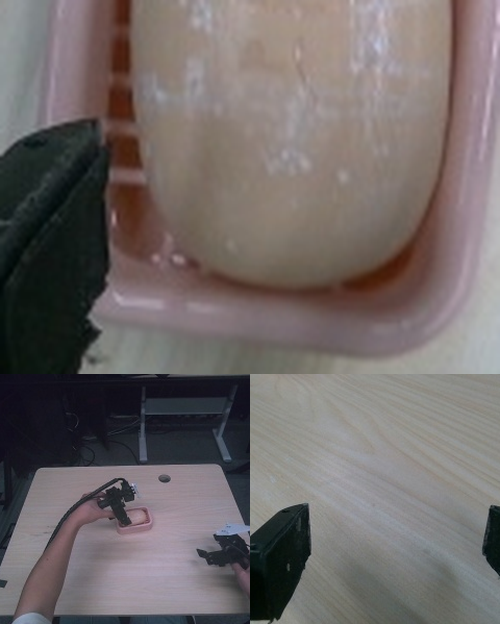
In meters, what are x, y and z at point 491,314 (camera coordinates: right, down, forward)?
(0.055, 0.029, 0.167)

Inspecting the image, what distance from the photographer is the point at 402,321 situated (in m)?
0.137

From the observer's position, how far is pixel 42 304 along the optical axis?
0.079m

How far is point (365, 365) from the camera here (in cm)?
17.1

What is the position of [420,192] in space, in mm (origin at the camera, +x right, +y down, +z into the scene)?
(30, 1, 131)

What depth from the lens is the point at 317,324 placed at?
13.9cm

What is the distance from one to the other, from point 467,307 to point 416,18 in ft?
0.247

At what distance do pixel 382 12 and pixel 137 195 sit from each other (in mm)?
67

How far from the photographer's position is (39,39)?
172 mm

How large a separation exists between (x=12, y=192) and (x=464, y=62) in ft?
0.285

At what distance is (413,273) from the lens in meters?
0.140

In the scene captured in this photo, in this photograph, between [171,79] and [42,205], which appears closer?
[42,205]

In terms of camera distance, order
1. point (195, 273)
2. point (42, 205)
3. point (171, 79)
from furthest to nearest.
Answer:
point (195, 273) → point (171, 79) → point (42, 205)

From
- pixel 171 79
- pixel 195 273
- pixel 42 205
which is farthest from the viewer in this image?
pixel 195 273

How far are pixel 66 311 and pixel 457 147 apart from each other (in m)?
0.079

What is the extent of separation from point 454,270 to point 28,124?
0.335 feet

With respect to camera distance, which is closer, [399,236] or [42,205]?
[42,205]

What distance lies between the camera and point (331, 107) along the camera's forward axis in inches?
4.80

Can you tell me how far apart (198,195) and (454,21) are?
2.25 inches

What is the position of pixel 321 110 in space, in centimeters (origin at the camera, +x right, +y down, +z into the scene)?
(1.2, -1.3, 12.2)

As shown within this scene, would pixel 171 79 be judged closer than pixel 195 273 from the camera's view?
Yes

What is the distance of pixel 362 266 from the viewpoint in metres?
0.135

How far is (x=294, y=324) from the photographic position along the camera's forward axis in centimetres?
14.0
